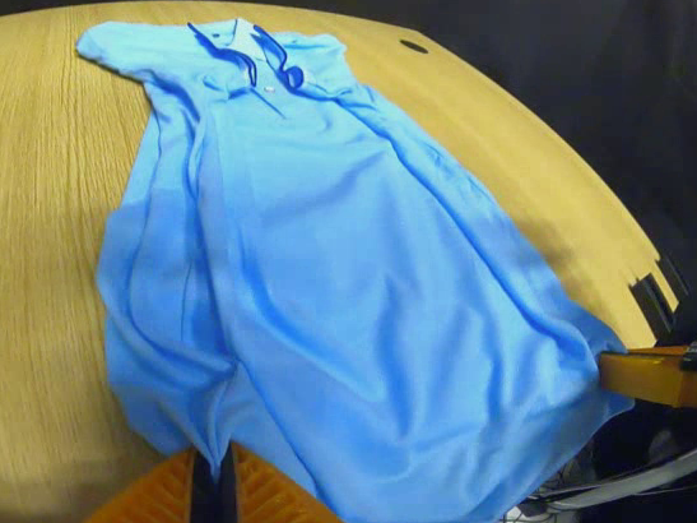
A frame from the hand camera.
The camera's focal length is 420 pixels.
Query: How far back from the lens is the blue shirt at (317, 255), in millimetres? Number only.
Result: 227
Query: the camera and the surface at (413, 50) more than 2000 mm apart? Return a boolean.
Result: false
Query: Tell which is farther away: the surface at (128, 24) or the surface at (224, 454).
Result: surface at (128, 24)
